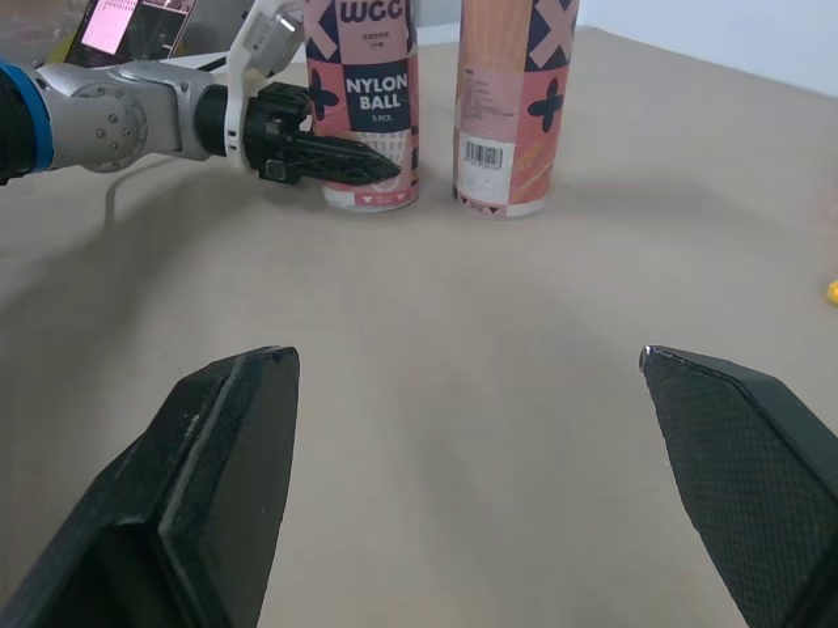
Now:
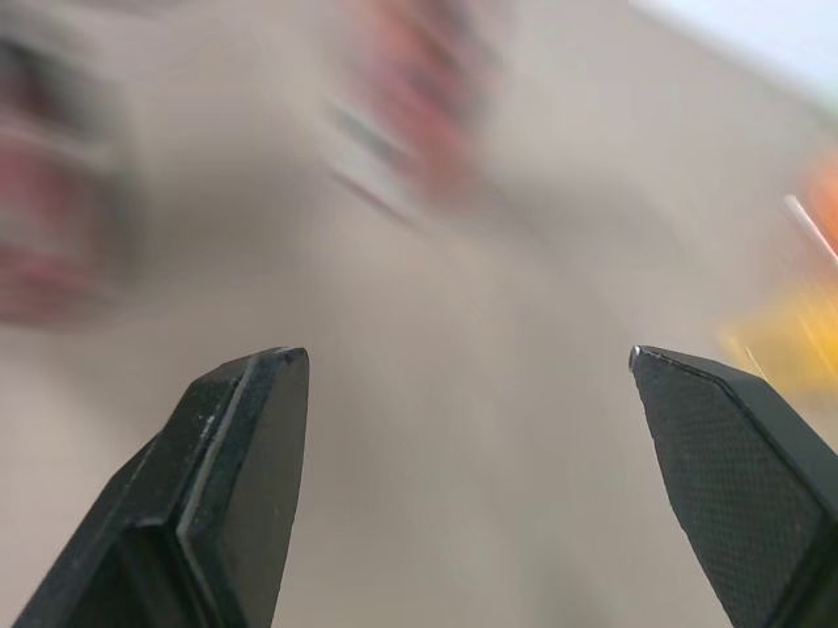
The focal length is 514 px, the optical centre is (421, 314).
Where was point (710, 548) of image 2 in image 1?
on the gripper
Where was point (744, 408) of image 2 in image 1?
on the gripper
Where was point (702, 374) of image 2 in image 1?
on the gripper
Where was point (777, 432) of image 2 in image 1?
on the gripper
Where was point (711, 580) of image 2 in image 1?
on the gripper
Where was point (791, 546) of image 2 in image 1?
on the gripper
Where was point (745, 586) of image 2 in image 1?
on the gripper
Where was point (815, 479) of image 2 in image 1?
on the gripper
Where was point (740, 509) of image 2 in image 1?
on the gripper
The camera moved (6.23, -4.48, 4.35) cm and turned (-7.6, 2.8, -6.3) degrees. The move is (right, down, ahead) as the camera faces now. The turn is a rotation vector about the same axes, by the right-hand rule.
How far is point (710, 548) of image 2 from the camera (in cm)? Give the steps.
In image 1: it moves with the camera, so can't triangulate
Depth ≈ 7.5 cm
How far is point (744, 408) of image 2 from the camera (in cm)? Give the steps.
In image 1: it moves with the camera, so can't triangulate
Depth ≈ 6.9 cm
